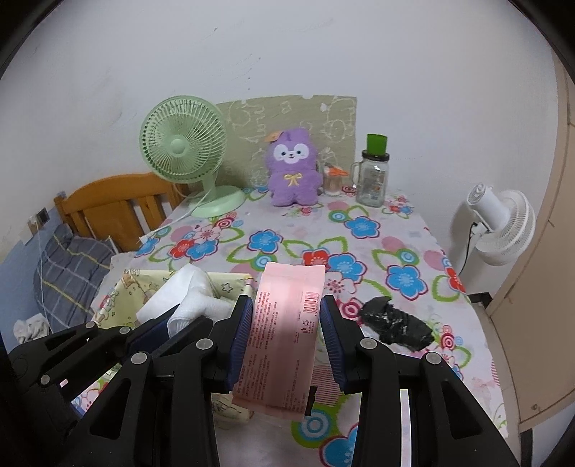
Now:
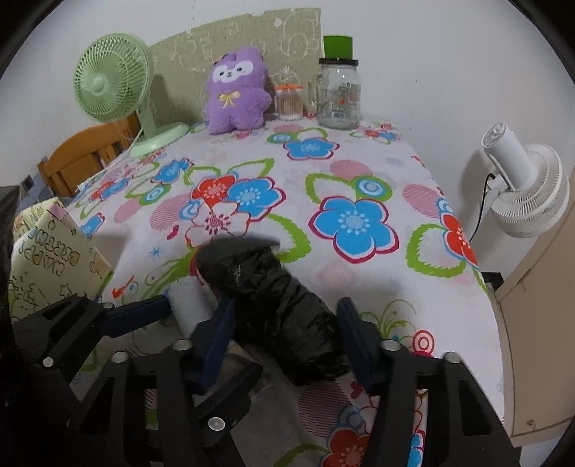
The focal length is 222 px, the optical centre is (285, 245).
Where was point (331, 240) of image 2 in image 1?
[398, 290]
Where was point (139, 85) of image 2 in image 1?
[218, 155]
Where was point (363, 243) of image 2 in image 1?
[412, 290]
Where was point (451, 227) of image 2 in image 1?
[450, 275]
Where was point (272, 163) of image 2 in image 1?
[346, 241]
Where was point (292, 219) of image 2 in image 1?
[376, 281]
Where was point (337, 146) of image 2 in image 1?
[378, 224]
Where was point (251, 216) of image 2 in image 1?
[353, 281]
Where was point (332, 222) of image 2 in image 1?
[396, 281]
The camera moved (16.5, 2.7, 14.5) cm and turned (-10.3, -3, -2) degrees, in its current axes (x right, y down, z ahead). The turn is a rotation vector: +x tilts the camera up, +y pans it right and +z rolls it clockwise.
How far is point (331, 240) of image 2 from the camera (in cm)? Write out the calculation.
Same point in image 1: (398, 290)
Lens distortion: too large to triangulate
Depth: about 18.1 cm
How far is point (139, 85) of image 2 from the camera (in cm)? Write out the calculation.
Same point in image 1: (218, 155)
Lens distortion: too large to triangulate
Depth: about 27.4 cm
